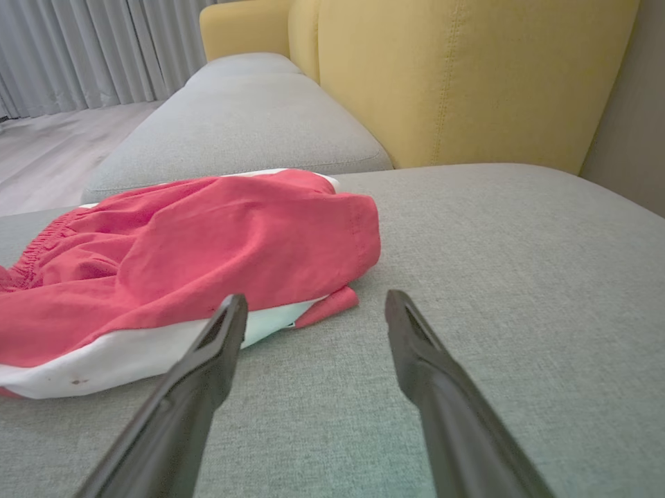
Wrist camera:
Operator: Depth estimate for the yellow backrest seen at column 456, row 76, please.
Robot: 20.2 inches
Operator: 4 inches — is the surface at column 109, row 395 closer than that to the camera?
Robot: no
Operator: What's the camera depth reading for the surface at column 440, row 449?
Robot: 2.6 inches
Operator: Please tell me the depth of the surface at column 282, row 40 as seen from the camera.
Robot: 96.1 inches
